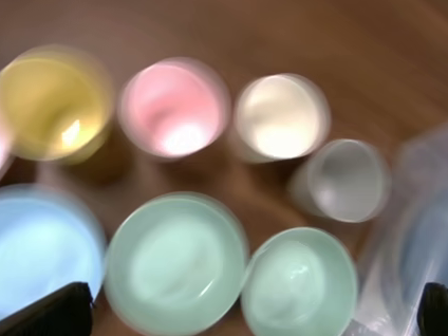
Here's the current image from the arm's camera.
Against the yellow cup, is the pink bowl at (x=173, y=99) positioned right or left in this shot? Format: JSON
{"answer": "right"}
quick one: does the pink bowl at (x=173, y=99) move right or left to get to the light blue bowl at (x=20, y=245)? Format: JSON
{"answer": "left"}
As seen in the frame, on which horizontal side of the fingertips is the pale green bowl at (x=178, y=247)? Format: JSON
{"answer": "left"}
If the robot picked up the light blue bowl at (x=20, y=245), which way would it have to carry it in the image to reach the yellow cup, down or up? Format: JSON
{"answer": "up"}
